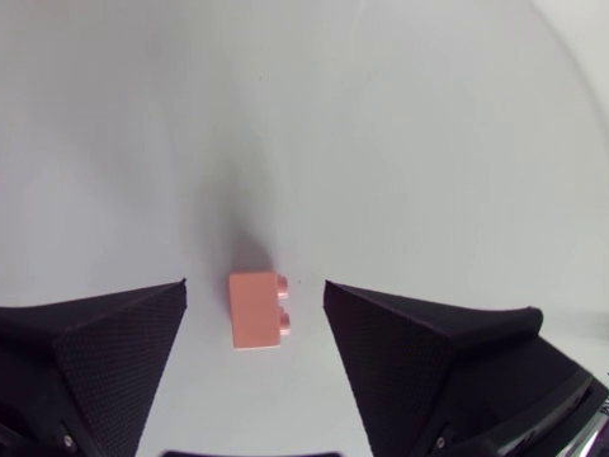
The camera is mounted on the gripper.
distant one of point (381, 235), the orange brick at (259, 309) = point (381, 235)
